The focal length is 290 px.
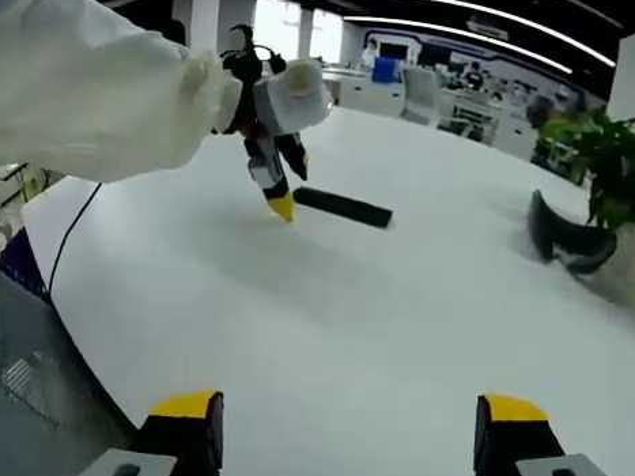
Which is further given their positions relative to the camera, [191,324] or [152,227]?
[152,227]

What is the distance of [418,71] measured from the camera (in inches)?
69.22

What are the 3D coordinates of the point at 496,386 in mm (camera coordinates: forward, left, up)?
(194, -159, -132)

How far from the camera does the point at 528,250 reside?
0.37 metres

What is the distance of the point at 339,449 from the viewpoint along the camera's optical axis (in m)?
0.16

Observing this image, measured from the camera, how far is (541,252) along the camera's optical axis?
34.7cm

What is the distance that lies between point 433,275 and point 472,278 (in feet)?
0.18

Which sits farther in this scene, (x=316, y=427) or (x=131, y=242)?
(x=131, y=242)

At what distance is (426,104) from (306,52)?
4050 mm

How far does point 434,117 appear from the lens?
1.83 meters

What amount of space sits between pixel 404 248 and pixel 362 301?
0.369ft

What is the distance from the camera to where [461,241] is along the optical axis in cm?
37.5

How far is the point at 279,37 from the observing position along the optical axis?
13.776ft

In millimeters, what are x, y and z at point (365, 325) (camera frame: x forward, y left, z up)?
(255, -44, -82)

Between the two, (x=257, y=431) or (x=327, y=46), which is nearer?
(x=257, y=431)

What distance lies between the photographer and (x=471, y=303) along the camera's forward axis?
0.28 metres

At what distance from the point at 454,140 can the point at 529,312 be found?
2.546 feet

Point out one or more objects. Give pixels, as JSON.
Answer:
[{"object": "white sleeve", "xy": [72, 86]}]
